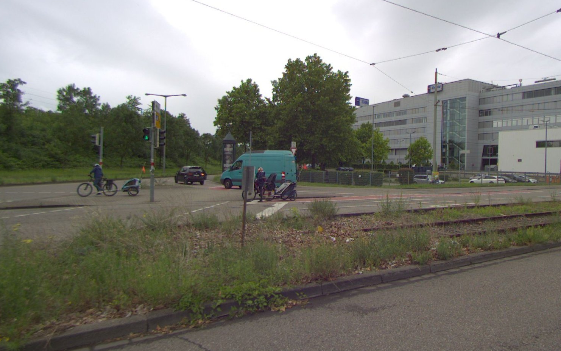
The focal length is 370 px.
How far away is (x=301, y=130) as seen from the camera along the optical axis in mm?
47334

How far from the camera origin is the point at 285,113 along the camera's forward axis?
150 feet

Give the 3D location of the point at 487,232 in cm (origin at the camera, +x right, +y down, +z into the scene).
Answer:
(424, 112, 735)

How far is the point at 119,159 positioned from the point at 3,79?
2457 cm

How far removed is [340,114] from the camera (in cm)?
4287

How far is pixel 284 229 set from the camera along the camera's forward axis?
28.5 feet

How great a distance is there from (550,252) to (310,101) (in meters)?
40.8

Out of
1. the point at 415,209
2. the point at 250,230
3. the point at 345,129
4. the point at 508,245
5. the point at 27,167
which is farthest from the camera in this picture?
the point at 27,167

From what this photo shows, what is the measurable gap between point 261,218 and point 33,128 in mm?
60253

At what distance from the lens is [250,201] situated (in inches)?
639

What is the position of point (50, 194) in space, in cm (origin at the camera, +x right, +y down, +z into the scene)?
(-1118, 86, 1917)

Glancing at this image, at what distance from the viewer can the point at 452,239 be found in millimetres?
7228

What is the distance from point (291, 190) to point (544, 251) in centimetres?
1231

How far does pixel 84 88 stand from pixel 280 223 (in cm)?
6443

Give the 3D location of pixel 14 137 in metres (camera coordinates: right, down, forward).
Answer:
(-35.36, -4.92, 52.52)

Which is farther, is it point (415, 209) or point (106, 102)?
point (106, 102)

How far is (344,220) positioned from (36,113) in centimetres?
6652

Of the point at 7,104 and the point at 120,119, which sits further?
the point at 120,119

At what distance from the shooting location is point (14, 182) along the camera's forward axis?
81.6 feet

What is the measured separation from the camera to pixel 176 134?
257ft

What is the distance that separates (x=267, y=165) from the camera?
26.5 meters

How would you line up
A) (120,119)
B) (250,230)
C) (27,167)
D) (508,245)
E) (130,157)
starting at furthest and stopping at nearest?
1. (130,157)
2. (120,119)
3. (27,167)
4. (250,230)
5. (508,245)
